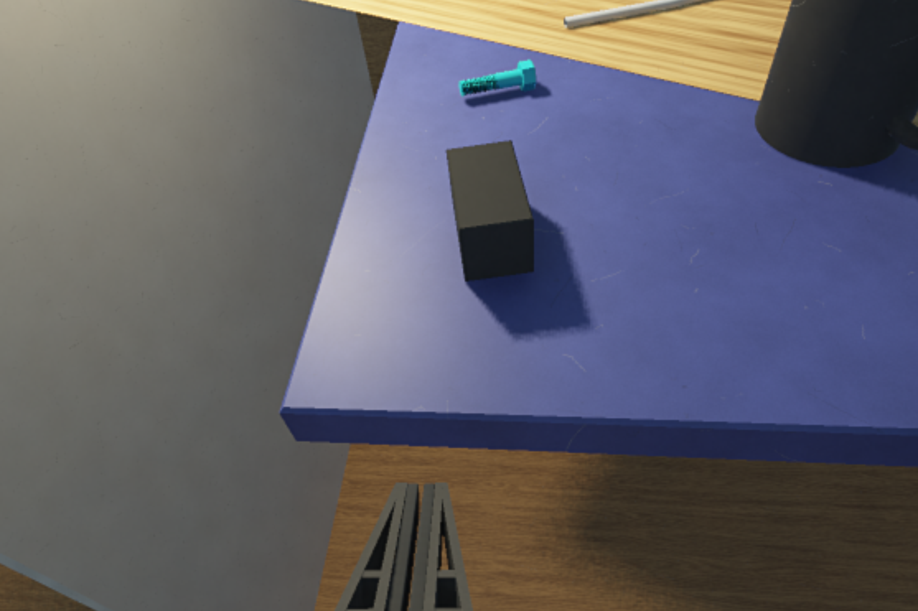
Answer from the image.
What forward distance along the approach axis separates the fingertips from the bolt?
Options: 64 centimeters | 30 centimeters | 137 centimeters | 14 centimeters
30 centimeters
Is the bolt positioned to the left or right of the gripper in this frame?
Options: left | right
right
So is the box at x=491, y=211 left of the fingers, or right of them?
Options: left | right
right
Give the up/down error between the gripper's forward axis and the mug, measured in the wrist camera view.
Options: 12 centimeters up | 12 centimeters down
12 centimeters up
Say how far the tool tip is from the surface at x=569, y=401.
Options: 20 centimeters | 14 centimeters | 31 centimeters
14 centimeters
How far apart sideways are the gripper tips and the mug, and in what direction?
Options: 19 centimeters right | 19 centimeters left
19 centimeters right
Looking down the gripper's axis, how far ahead of the tips is the box?
Options: 8 centimeters | 6 centimeters | 17 centimeters | 12 centimeters
17 centimeters
How far would my fingertips travel in a straight line to get to the surface at x=454, y=387?
Options: 13 centimeters | 44 centimeters | 24 centimeters
13 centimeters
